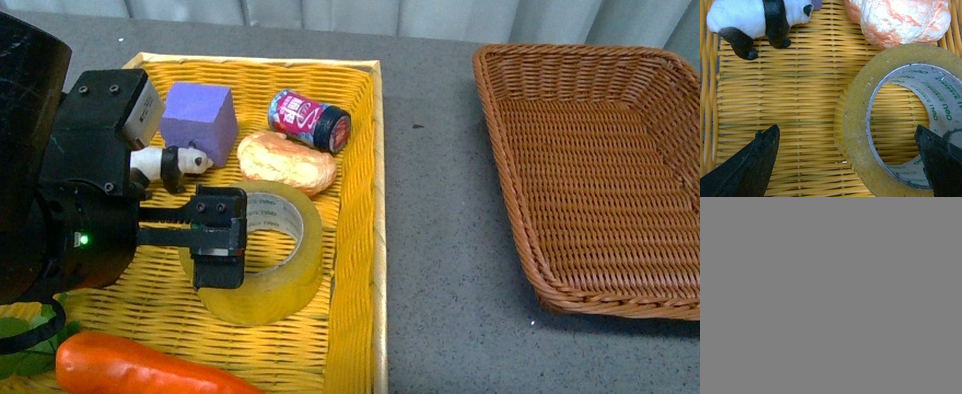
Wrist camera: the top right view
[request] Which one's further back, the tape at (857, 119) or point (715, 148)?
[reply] Looks like point (715, 148).
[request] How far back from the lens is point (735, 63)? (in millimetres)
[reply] It's about 147 millimetres away.
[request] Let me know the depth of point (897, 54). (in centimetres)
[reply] Roughly 11.0 centimetres from the viewpoint.
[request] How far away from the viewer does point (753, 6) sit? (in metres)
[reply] Its depth is about 0.110 metres.
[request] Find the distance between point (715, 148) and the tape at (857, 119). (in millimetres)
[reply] Around 118 millimetres.
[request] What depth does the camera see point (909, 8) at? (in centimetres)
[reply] I'd say 11.6 centimetres.
